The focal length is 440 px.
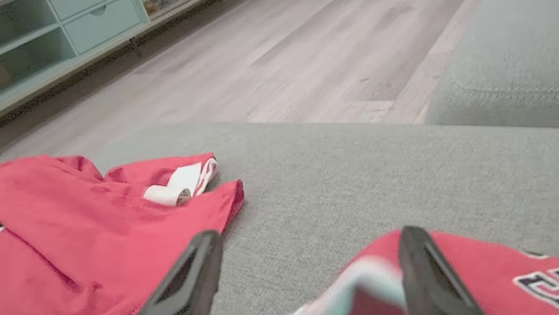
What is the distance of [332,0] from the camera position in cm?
233.8

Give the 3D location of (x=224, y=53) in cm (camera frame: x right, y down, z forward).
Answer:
(-24.8, -47.1, 210.4)

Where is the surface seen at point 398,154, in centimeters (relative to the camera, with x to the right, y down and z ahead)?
(8.7, -0.2, 31.9)

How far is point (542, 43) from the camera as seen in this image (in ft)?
1.509

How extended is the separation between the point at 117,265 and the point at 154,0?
2.582 metres

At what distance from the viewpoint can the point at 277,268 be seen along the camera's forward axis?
0.246 m

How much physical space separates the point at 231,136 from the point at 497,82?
0.279 meters

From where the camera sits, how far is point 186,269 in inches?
3.71

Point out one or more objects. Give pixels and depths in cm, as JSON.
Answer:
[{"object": "TV cabinet", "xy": [45, 28], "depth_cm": 195.0}]

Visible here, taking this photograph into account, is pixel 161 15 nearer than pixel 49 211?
No

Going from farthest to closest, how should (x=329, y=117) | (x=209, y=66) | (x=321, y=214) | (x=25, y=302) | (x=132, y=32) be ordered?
1. (x=132, y=32)
2. (x=209, y=66)
3. (x=329, y=117)
4. (x=321, y=214)
5. (x=25, y=302)

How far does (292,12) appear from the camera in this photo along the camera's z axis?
2.386 meters

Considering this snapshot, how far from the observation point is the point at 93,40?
2113 millimetres

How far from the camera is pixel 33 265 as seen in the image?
0.254 metres

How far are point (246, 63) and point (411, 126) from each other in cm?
158.4

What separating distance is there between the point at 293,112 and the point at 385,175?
1.060m

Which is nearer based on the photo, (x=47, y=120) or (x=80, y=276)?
(x=80, y=276)

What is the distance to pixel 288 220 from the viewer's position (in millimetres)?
282
